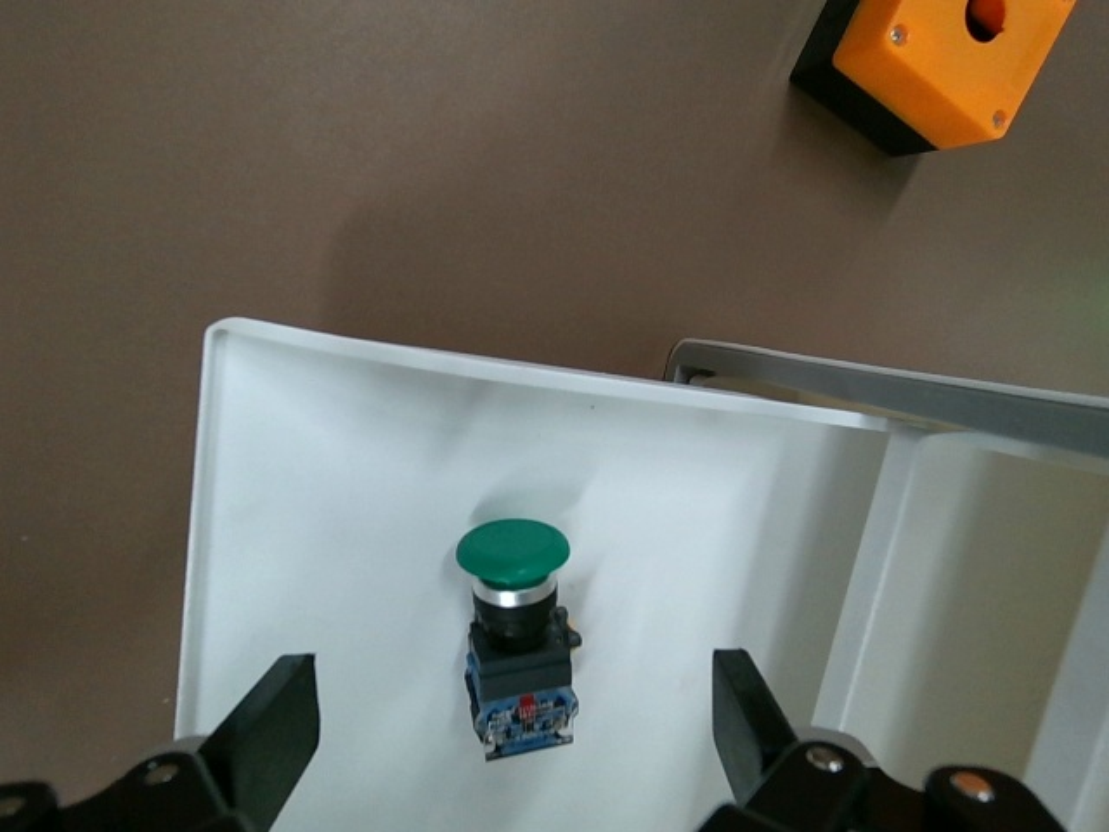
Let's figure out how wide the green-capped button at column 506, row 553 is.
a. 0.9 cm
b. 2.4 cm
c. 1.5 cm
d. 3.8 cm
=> d
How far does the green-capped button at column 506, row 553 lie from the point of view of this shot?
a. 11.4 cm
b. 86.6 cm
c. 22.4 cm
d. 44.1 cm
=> c
